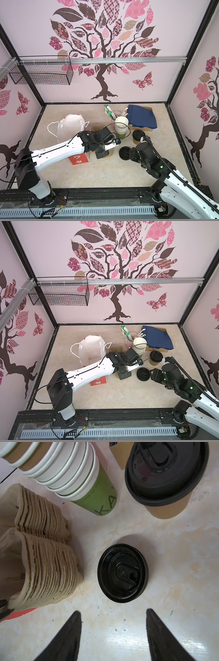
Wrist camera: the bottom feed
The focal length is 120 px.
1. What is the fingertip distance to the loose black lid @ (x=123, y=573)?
5 in
